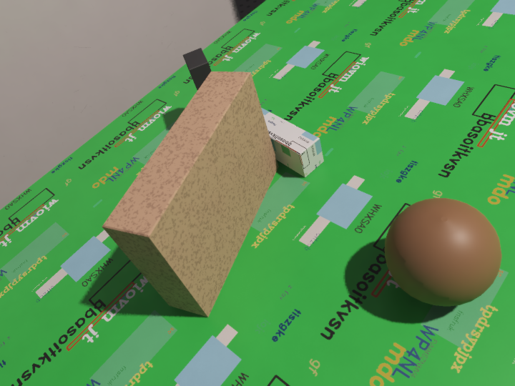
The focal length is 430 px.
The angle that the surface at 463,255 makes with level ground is 37°.
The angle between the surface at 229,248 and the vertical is 0°.
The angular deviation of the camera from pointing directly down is 43°.
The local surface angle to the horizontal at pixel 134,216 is 0°.
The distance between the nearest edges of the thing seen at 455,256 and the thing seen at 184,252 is 0.113 m.
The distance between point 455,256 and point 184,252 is 0.160 m.
